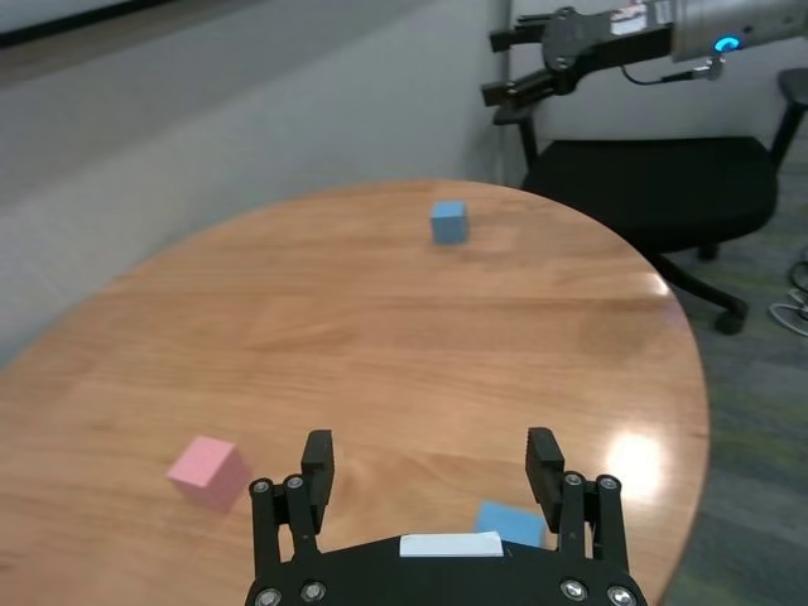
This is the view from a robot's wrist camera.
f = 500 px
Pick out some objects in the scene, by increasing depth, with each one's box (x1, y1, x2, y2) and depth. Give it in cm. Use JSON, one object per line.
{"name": "pink cube", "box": [167, 437, 251, 511], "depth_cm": 28.1}
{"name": "blue cube", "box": [432, 201, 468, 244], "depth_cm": 46.6}
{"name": "black office chair", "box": [495, 69, 808, 335], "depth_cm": 107.8}

